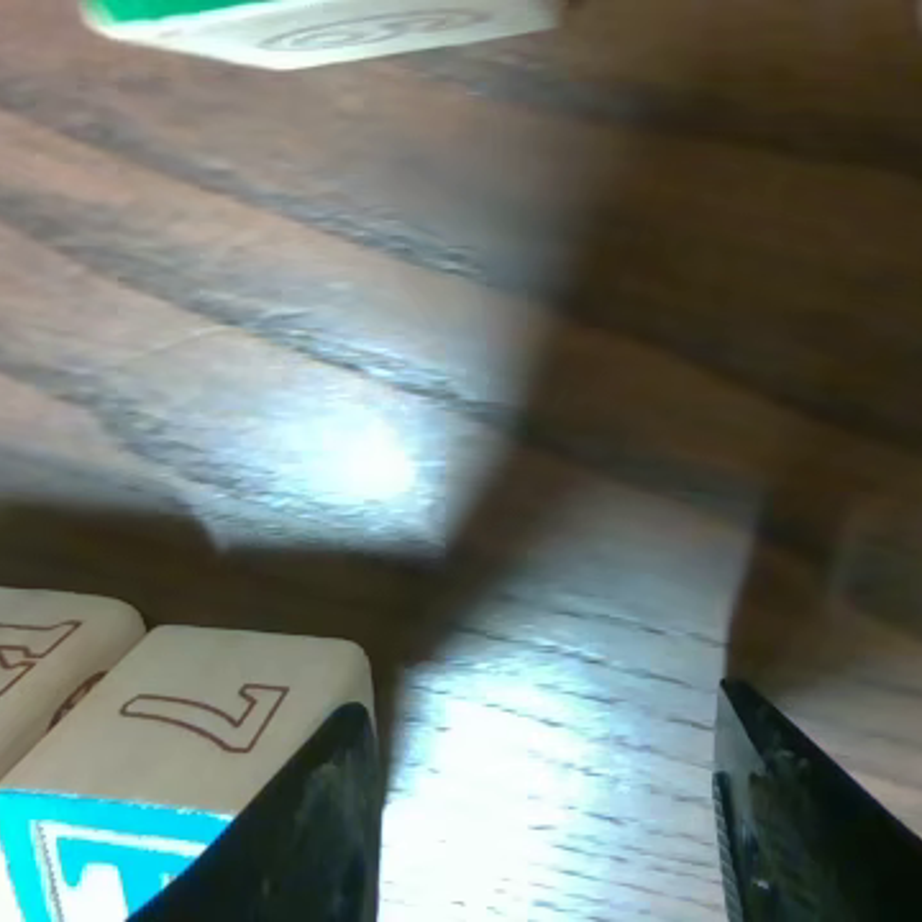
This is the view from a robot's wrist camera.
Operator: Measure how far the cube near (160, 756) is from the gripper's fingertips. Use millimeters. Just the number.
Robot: 38
